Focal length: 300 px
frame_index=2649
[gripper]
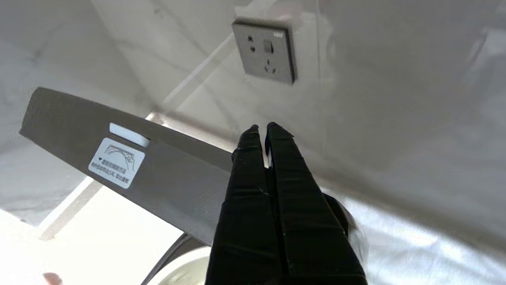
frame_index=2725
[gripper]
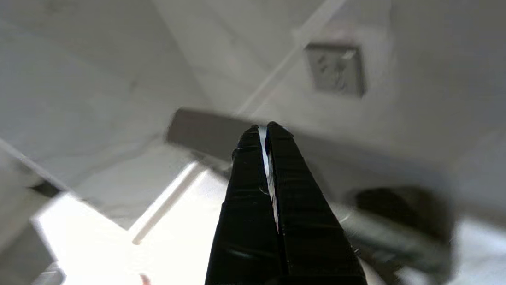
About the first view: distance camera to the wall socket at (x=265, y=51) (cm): 39.6
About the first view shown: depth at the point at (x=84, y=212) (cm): 67.9
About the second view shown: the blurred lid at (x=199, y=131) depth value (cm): 24.4
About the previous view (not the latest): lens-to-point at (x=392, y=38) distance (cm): 28.1
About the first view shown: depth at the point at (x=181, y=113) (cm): 74.5
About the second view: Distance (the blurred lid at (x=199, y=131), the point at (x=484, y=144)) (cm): 36.7
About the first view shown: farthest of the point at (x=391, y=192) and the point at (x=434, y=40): point at (x=391, y=192)
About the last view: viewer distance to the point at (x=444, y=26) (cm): 30.6
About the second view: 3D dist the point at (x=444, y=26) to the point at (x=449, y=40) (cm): 1.7
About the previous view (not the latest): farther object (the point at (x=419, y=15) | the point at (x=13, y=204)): point at (x=13, y=204)
